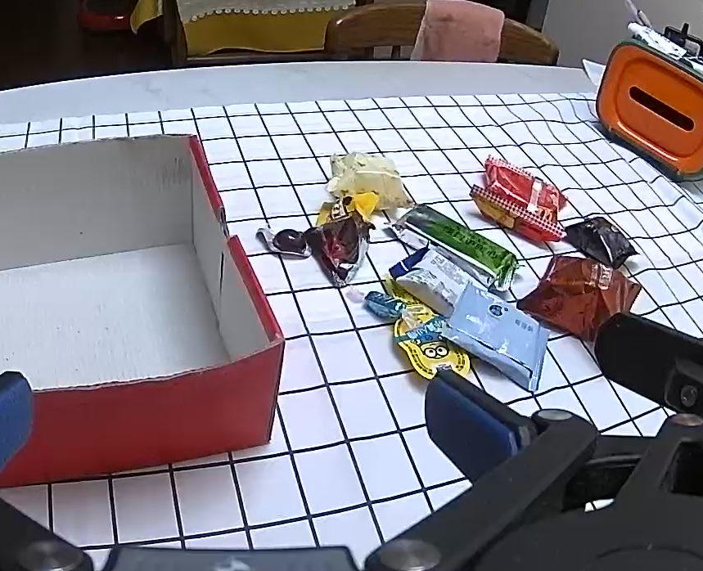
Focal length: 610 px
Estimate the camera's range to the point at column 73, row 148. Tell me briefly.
From the lens, the point at column 73, row 148 is about 0.406 m away.

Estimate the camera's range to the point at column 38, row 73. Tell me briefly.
From the lens, the point at column 38, row 73 is about 2.118 m away.

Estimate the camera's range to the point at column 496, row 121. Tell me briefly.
From the lens, the point at column 496, row 121 is about 0.767 m away.

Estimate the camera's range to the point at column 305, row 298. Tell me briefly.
From the lens, the point at column 305, row 298 is about 0.488 m away.

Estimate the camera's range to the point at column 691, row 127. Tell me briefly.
From the lens, the point at column 691, row 127 is about 0.695 m away.

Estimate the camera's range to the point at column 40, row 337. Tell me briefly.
From the lens, the point at column 40, row 337 is about 0.407 m away.

